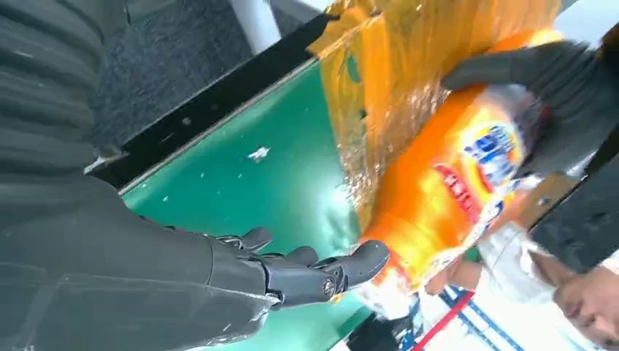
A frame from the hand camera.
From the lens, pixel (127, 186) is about 17.3 centimetres away.
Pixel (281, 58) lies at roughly 19.1 centimetres from the camera.
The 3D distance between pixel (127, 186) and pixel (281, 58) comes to 11.5 centimetres.
